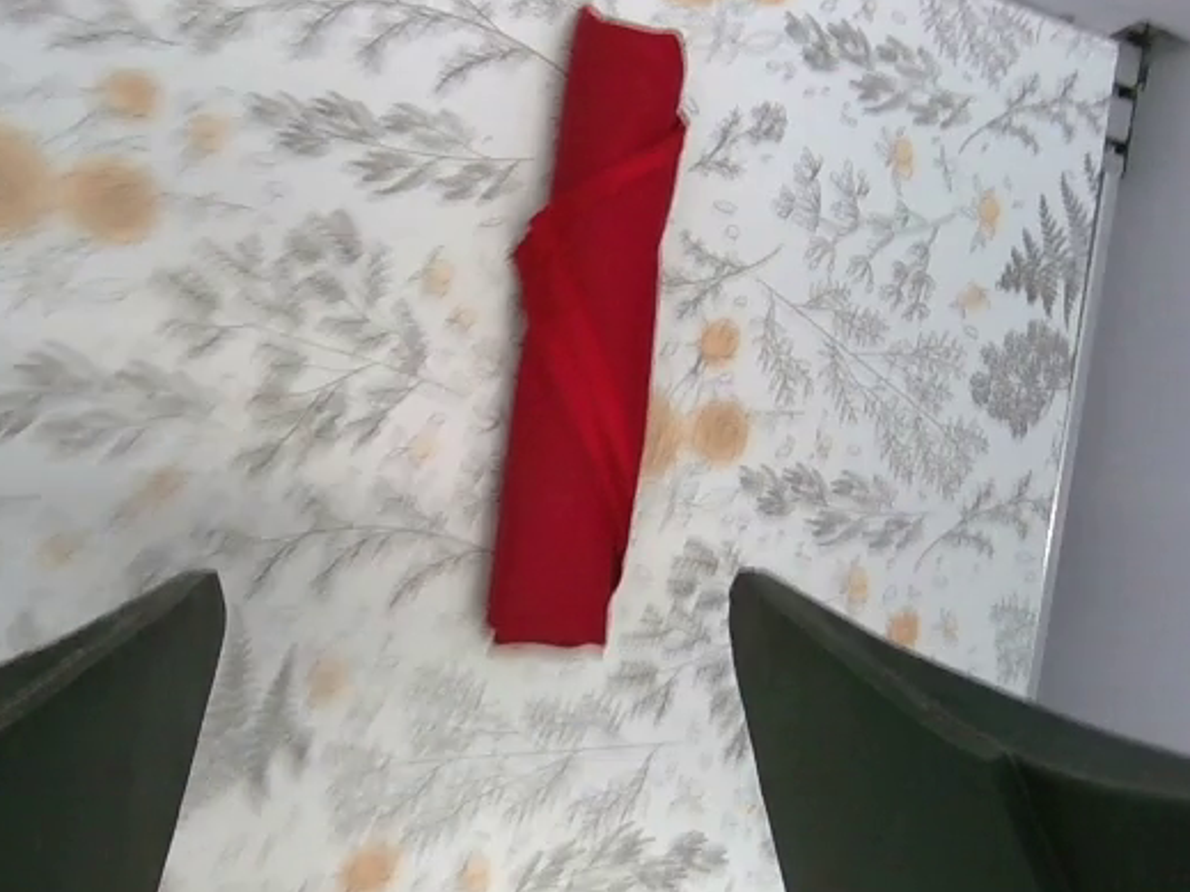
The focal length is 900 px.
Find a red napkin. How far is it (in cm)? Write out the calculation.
Position in the image: (585, 257)
Opposite edges: (540, 644), (621, 25)
Apparent size = sqrt((621 - 540)**2 + (644 - 25)**2) = 624 px
Actual size ~ 24.4 cm
Distance = focal length * actual size / apparent size = 900 * 24.4 / 624 = 35.2 cm
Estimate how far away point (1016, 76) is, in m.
0.438
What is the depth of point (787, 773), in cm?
12.1
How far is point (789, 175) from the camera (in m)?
0.401
